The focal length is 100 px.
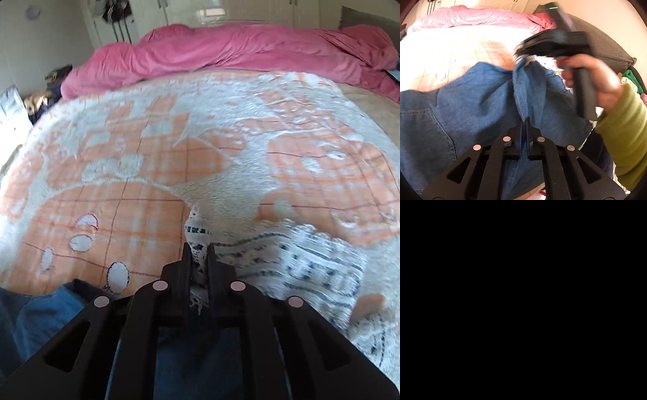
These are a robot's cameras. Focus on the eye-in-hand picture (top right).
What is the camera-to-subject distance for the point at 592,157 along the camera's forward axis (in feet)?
0.522

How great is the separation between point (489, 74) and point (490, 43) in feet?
0.683

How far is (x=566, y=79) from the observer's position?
0.474ft

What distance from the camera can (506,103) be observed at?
5.60 inches

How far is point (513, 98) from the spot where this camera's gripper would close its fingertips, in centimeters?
4.5

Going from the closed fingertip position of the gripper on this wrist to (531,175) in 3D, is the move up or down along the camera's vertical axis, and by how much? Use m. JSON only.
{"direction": "down", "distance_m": 0.067}

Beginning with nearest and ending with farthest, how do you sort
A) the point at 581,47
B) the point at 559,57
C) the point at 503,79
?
the point at 581,47
the point at 559,57
the point at 503,79

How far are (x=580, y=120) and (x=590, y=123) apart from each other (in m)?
0.051

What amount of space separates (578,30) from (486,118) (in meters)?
0.173

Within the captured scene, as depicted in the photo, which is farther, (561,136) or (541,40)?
(561,136)

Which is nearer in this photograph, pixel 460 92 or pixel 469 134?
pixel 469 134

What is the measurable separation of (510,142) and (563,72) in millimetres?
134

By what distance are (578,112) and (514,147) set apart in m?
0.119

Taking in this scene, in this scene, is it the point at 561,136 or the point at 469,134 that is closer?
the point at 469,134

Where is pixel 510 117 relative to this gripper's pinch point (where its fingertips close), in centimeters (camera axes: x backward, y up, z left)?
(-0.3, 0.6, 1.8)

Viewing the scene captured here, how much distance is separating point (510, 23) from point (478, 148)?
2.777 feet

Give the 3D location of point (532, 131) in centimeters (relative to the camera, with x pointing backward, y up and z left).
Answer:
(-9.2, -3.4, -0.9)

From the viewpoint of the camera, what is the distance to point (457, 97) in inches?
4.69

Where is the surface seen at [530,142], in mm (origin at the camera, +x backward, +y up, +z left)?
(-76, -39, -6)

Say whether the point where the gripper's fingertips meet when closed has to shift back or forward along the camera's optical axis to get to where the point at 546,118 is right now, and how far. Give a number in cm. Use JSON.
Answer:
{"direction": "forward", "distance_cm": 2.8}

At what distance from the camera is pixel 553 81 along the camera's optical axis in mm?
233

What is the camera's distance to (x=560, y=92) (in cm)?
21.9

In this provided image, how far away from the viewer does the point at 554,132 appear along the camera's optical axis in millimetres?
149

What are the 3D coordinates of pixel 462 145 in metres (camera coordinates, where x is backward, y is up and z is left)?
(-0.089, -0.059, 0.075)

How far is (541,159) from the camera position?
0.064m

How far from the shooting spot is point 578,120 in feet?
0.613

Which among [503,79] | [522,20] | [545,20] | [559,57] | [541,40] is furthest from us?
[545,20]
